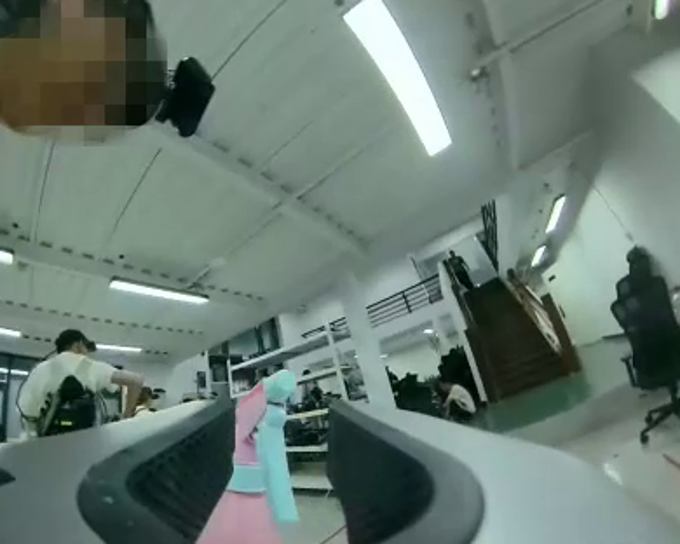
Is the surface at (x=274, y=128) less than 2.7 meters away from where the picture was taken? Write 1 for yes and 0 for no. 1
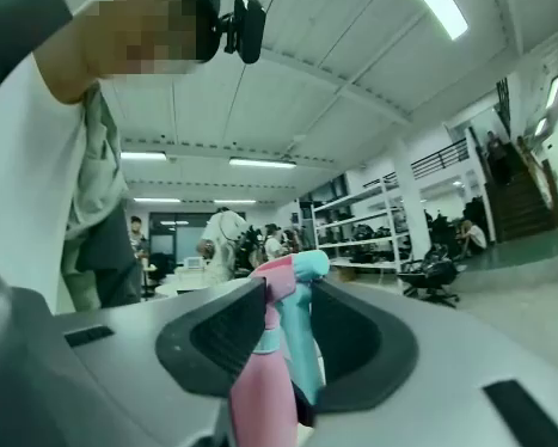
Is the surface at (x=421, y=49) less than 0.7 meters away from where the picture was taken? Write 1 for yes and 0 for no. 0
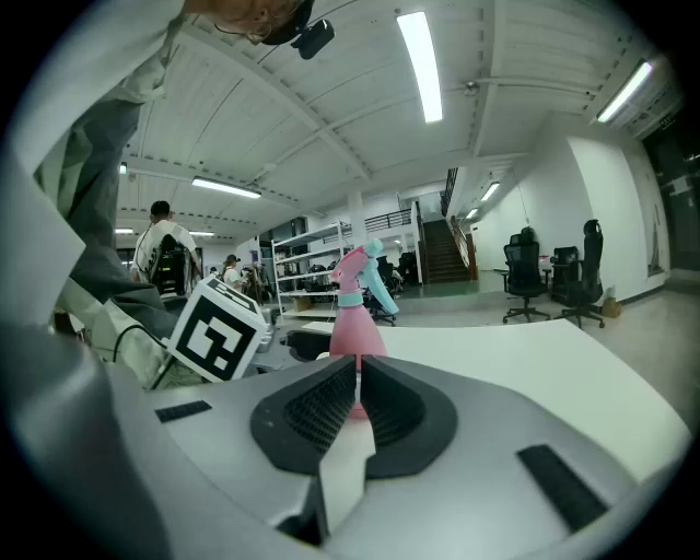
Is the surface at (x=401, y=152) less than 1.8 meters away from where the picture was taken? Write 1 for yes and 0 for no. 0
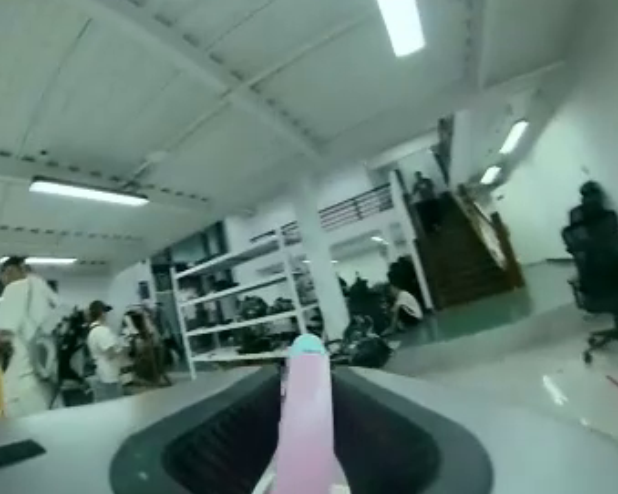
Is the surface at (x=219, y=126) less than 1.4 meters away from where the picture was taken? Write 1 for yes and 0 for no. 0
